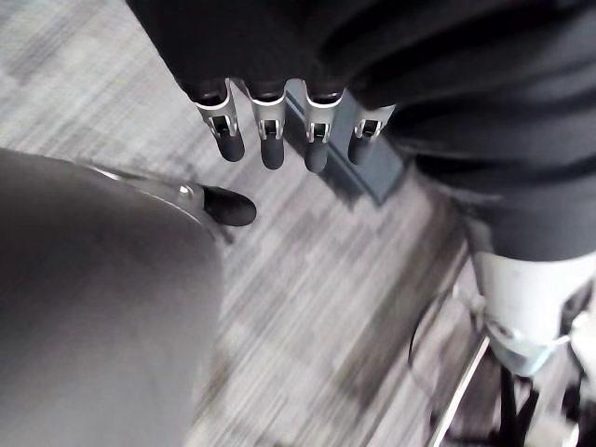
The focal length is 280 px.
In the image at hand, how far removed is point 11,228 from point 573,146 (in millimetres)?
201

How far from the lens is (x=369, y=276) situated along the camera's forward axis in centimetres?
77.8

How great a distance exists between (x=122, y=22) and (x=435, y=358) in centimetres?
115.4

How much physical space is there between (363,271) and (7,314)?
71.9cm

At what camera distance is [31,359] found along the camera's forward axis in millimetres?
107

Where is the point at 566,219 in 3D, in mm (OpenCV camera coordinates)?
(76, -3, 83)

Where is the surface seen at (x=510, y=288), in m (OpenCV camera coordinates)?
(0.082, 0.023, 0.114)

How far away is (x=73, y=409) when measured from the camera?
0.385ft

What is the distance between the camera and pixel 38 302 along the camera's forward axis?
11.9cm

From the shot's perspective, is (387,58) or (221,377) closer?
(387,58)

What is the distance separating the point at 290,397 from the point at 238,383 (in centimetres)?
14.2

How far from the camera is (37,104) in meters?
0.462

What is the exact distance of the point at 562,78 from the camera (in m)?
0.051

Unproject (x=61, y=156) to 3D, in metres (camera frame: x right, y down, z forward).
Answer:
(-0.417, -0.126, 0.482)

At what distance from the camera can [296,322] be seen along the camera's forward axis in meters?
0.693

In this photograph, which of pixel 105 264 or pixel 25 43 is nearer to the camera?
pixel 105 264

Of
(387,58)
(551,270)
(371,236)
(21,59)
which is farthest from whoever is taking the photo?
(371,236)

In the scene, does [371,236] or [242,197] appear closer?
[242,197]

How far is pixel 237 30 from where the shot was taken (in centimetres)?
6.6

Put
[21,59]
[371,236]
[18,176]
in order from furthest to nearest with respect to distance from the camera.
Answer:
1. [371,236]
2. [21,59]
3. [18,176]

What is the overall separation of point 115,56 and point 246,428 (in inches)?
31.68

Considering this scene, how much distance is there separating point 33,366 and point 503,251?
0.181 m

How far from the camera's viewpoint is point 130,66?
1.684 feet
